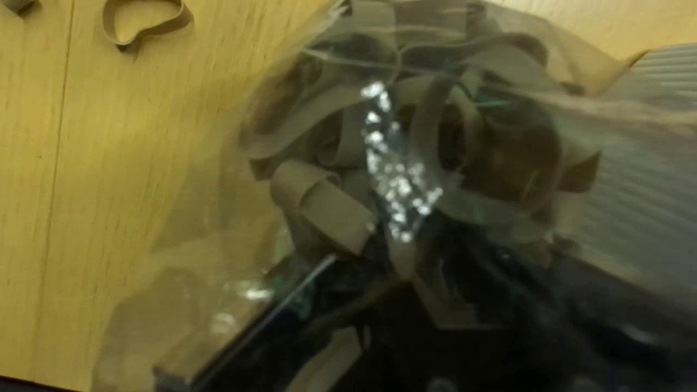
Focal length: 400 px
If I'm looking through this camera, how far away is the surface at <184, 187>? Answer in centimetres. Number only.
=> 27.6
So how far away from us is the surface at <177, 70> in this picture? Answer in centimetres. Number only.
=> 25.2
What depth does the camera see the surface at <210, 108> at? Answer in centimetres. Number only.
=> 26.0
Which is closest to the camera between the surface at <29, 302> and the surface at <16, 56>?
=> surface at <16, 56>
